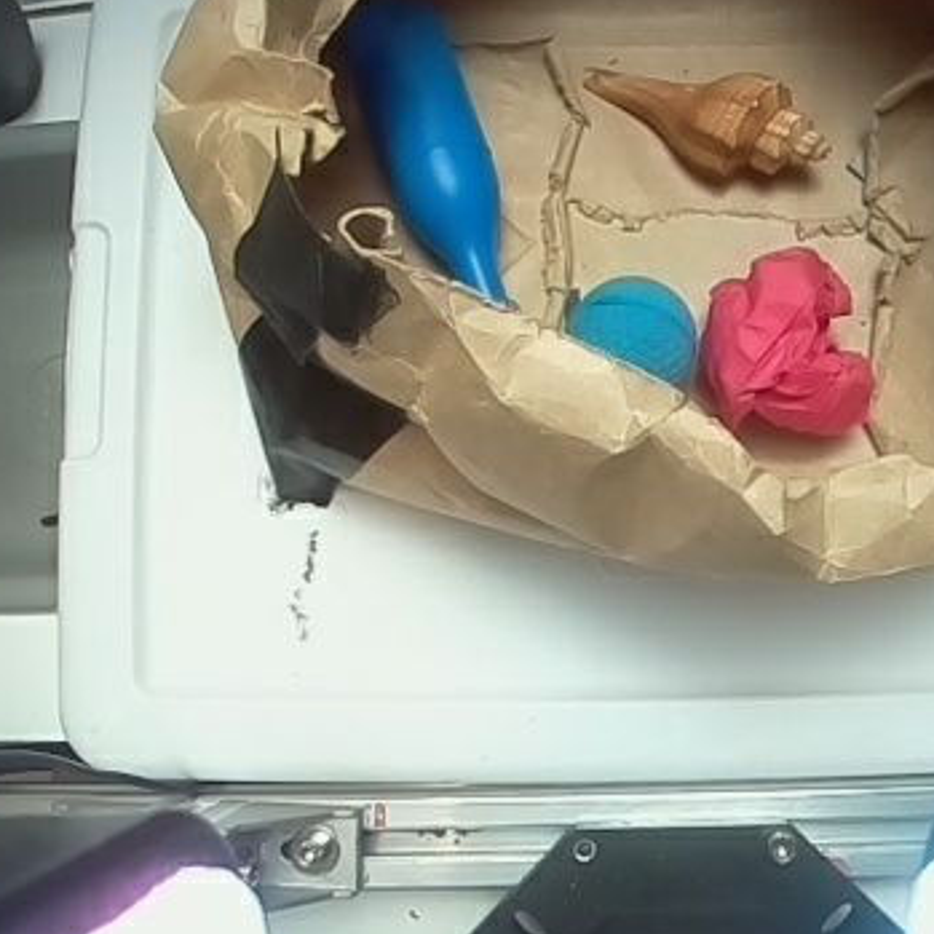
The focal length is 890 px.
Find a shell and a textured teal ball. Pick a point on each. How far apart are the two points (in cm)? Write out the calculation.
Shell: at (713, 116), depth ~ 28.8 cm
Textured teal ball: at (632, 327), depth ~ 26.4 cm
Gap in the image plane ~ 8.2 cm
Depth gap = 28.8 - 26.4 = 2.4 cm
Straight-line distance = sqrt(gap in the image plane**2 + depth gap**2) = sqrt(8.2**2 + 2.4**2) = 8.5 cm
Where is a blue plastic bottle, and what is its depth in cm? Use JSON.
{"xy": [421, 135], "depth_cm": 27.3}
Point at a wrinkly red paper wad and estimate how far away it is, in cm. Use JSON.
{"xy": [788, 343], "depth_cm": 25.5}
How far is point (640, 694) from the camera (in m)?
0.282
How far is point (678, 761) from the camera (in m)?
0.280
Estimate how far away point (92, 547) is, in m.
0.284
